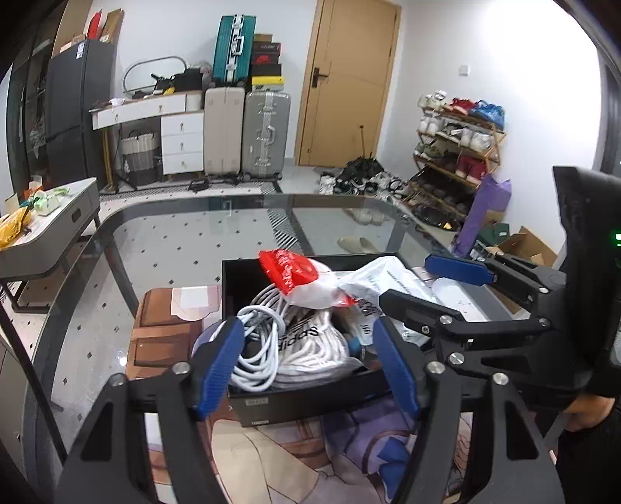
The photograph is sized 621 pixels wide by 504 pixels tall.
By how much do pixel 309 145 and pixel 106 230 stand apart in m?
2.251

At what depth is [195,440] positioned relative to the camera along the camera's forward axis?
0.042 m

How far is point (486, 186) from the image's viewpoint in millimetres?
1082

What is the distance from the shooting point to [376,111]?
218.7cm

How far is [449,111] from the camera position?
1197mm

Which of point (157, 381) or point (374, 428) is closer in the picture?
point (157, 381)

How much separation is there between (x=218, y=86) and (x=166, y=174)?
81.2cm

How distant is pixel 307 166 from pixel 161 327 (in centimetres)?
240.9

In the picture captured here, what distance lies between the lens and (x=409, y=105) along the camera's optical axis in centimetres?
189.3

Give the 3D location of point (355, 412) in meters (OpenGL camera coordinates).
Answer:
(0.039, -0.131, -0.169)

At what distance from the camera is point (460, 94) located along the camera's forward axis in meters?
1.288

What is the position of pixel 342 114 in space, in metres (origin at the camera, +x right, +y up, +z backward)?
(0.342, 1.486, -2.128)

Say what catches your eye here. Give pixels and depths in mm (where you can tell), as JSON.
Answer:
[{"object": "black box", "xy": [311, 403], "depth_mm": 133}, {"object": "glass counter", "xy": [163, 240]}]

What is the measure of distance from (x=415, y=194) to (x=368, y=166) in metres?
0.630

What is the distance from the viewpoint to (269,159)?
1760 millimetres

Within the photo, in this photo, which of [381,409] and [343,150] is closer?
[381,409]

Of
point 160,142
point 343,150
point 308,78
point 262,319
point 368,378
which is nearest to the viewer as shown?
point 368,378

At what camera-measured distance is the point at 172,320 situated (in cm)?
21.5
